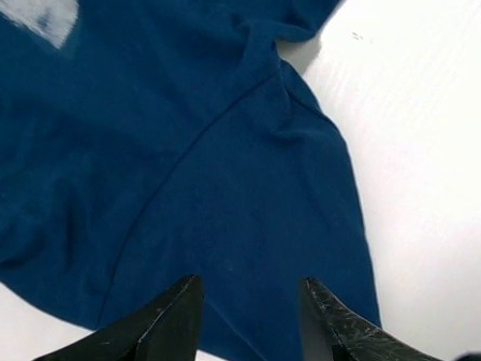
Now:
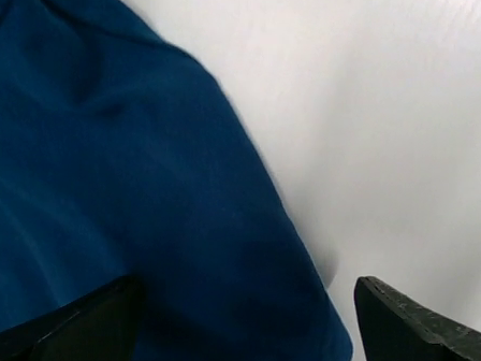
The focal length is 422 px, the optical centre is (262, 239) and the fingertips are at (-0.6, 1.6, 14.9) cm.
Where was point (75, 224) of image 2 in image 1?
[235, 205]
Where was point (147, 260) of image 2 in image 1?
[270, 241]
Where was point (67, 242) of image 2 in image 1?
[222, 217]
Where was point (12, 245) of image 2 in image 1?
[182, 215]
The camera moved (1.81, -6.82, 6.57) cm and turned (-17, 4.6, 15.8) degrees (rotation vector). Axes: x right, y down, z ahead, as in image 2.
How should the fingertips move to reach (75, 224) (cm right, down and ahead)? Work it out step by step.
Match in image 1: (235, 205)
Lens distortion: small
Corrected for the turn = (235, 205) rotated by (17, -4.6, -15.8) degrees = (171, 87)
Disparity in y = 87 - 224 = -137 px
Pixels from centre = 87 - 239 = -152 px
Depth = (focal length * move down - pixels from centre * move ahead) / disparity = (422 * (-6.82) - (-152) * 6.57) / (-137) = (-2878.04 - (-998.64)) / (-137) = -1879.4 / (-137) = 13.7 cm
Right of the camera = (x - centre x) * depth / focal length = (75 - 262) * 13.7 / 422 = -6.1 cm
Down from the camera = (y - centre y) * depth / focal length = (224 - 239) * 13.7 / 422 = -0.5 cm
From the fingertips = (right, down, depth) - fingertips = (-6.1, -0.5, 13.7) - (-0.6, 1.6, 14.9) = (-5.5, -2.1, -1.2) cm
Would closing now pinch that exact spot? no
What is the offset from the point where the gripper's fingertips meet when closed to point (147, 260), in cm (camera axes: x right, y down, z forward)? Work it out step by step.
Match in image 1: (270, 241)
Lens distortion: small
Corrected for the turn = (270, 241) rotated by (17, -4.6, -15.8) degrees = (218, 116)
Disparity in y = 116 - 260 = -144 px
Pixels from centre = 116 - 239 = -123 px
Depth = (focal length * move down - pixels from centre * move ahead) / disparity = (422 * (-6.82) - (-123) * 6.57) / (-144) = (-2878.04 - (-808.11)) / (-144) = -2069.93 / (-144) = 14.4 cm
Right of the camera = (x - centre x) * depth / focal length = (147 - 262) * 14.4 / 422 = -3.9 cm
Down from the camera = (y - centre y) * depth / focal length = (260 - 239) * 14.4 / 422 = 0.7 cm
From the fingertips = (right, down, depth) - fingertips = (-3.9, 0.7, 14.4) - (-0.6, 1.6, 14.9) = (-3.3, -0.9, -0.5) cm
Would closing now pinch that exact spot? maybe
